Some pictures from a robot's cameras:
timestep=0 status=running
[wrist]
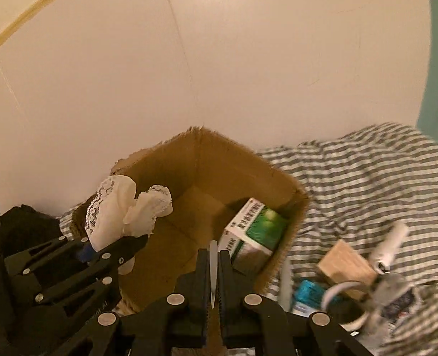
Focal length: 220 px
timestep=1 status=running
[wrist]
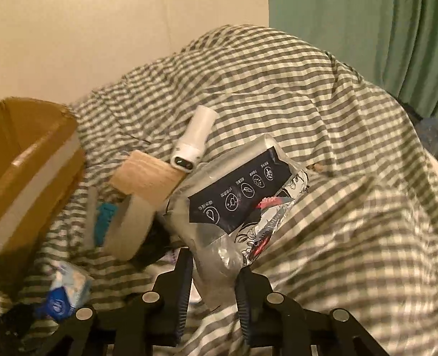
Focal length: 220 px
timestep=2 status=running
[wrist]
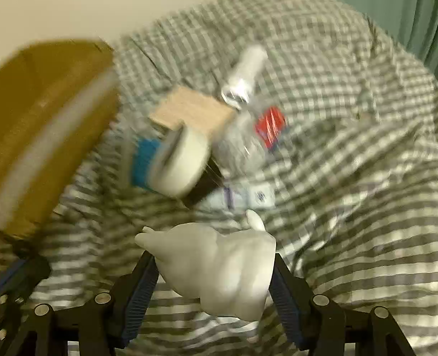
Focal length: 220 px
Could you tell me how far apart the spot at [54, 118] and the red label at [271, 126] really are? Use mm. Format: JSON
{"estimate_mm": 256}
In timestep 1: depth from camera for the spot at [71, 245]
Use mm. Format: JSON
{"estimate_mm": 283}
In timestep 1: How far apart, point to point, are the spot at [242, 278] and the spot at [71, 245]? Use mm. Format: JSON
{"estimate_mm": 316}
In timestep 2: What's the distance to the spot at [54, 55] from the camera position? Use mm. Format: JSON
{"estimate_mm": 266}
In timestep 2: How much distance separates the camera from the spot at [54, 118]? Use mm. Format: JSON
{"estimate_mm": 179}
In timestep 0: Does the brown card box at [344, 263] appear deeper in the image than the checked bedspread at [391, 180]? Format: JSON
{"estimate": false}
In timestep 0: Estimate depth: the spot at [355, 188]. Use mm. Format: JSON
{"estimate_mm": 438}
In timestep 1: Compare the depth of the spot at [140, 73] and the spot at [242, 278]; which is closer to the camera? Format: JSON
{"estimate": "spot at [242, 278]"}
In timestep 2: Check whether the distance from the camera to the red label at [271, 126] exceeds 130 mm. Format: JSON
{"estimate": true}
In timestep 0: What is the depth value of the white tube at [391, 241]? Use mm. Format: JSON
{"estimate_mm": 313}
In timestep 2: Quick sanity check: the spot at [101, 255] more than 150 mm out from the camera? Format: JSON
{"estimate": true}
